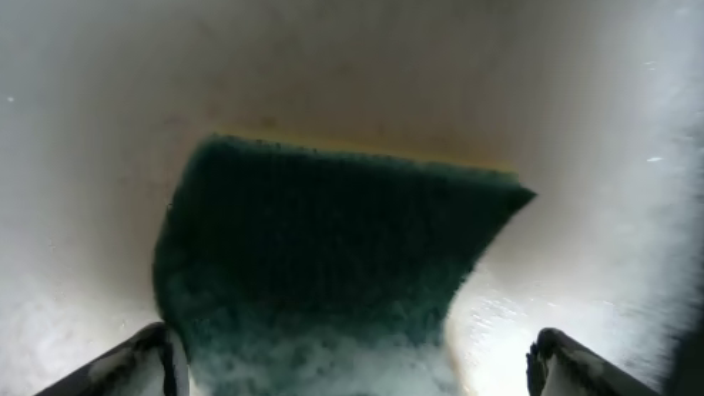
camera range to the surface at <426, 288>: 3.9 in.
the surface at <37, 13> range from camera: 3.0 in.
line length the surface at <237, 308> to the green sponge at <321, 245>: 0.8 in.
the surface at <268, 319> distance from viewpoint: 3.7 in.
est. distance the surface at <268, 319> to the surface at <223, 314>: 0.4 in.
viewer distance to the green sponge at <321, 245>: 3.6 in.
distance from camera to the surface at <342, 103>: 3.7 in.
